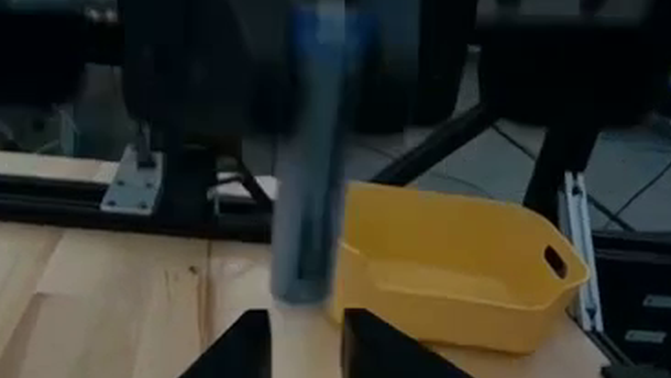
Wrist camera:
which one is more distant the blurred battery @ x=307, y=173 or the spot at x=640, y=366
[a] the blurred battery @ x=307, y=173
[b] the spot at x=640, y=366
Answer: [b] the spot at x=640, y=366
How far off is the spot at x=615, y=210 from whoever took this picture?
[a] 1124.0 inches
[b] 257.5 inches
[c] 538.0 inches
[d] 123.3 inches
Answer: [d] 123.3 inches
The spot at x=184, y=254 and the spot at x=319, y=17: which one is nearer to the camera?
[a] the spot at x=319, y=17
[b] the spot at x=184, y=254
Answer: [a] the spot at x=319, y=17
Please give distance of the spot at x=615, y=210 from the blurred battery @ x=307, y=173.
[a] 451.0 inches
[b] 131.4 inches
[c] 243.4 inches
[d] 835.6 inches
Answer: [b] 131.4 inches
How far is the spot at x=184, y=254 away from the spot at x=459, y=252?
[a] 16.1 inches
[b] 10.5 inches
Answer: [b] 10.5 inches
how far away is the spot at x=369, y=232 from the camera in this shot
[a] 23.1 inches
[b] 10.9 inches
[c] 5.2 inches
Answer: [a] 23.1 inches
So how far away from us is the spot at x=459, y=252 in this picture?
[a] 23.5 inches
[b] 51.4 inches
Answer: [a] 23.5 inches
